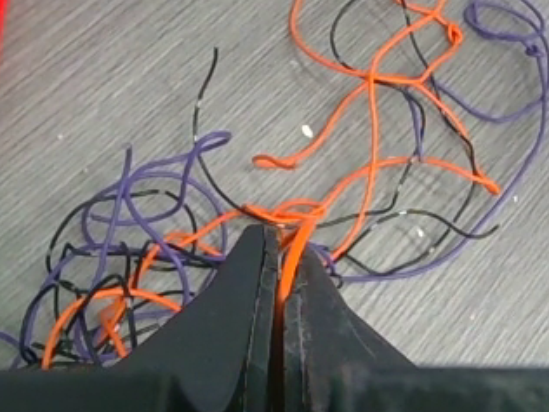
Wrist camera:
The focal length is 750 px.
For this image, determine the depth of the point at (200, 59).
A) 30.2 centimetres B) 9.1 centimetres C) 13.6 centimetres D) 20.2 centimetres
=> A) 30.2 centimetres
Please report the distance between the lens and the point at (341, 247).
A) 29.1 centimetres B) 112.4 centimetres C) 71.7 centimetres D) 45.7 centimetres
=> A) 29.1 centimetres
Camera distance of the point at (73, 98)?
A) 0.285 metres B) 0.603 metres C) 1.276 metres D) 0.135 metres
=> A) 0.285 metres
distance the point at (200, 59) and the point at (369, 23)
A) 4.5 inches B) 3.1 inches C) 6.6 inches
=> B) 3.1 inches
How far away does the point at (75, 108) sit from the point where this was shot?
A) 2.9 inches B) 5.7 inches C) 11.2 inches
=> C) 11.2 inches
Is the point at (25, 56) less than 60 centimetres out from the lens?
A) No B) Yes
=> B) Yes
